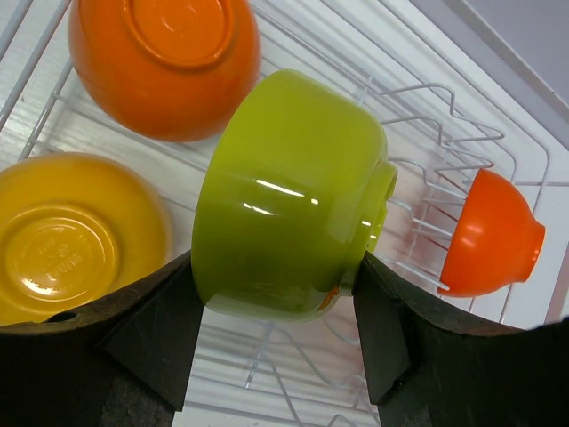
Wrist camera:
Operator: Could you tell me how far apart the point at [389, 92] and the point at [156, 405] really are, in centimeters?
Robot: 30.9
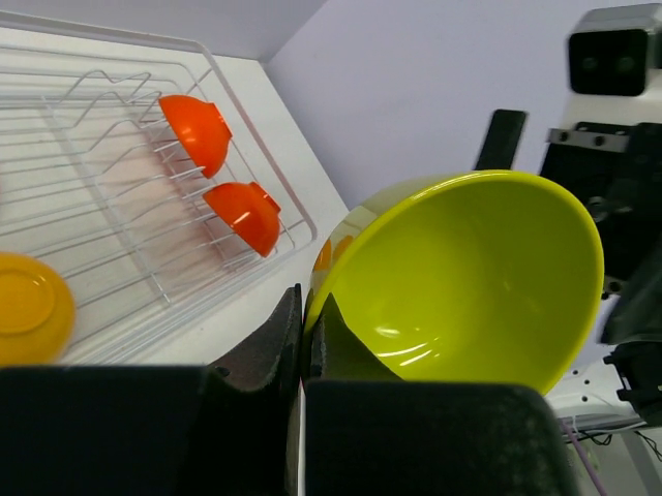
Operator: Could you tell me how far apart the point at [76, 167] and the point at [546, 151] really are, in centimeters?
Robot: 46.7
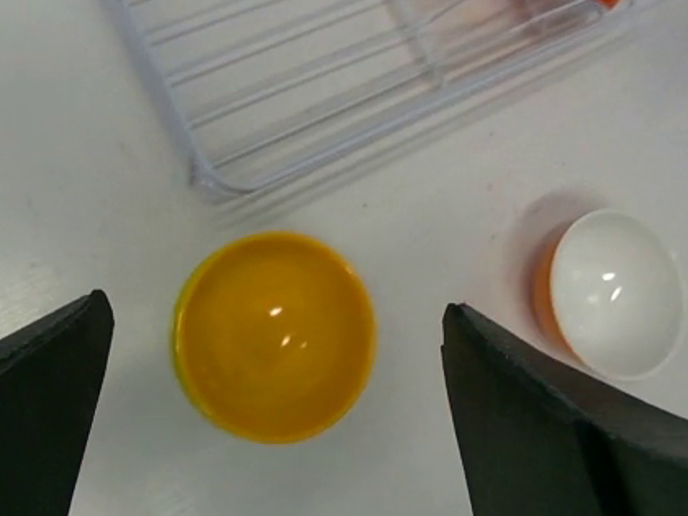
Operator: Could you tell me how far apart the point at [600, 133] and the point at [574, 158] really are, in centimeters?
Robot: 3.7
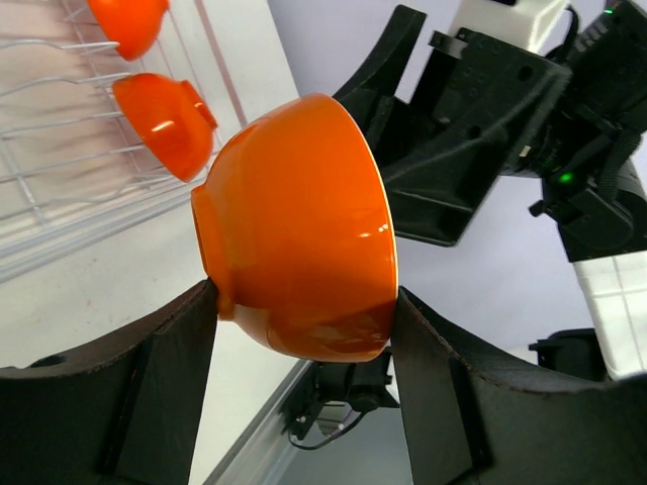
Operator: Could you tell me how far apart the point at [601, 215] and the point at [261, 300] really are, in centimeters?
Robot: 25.2
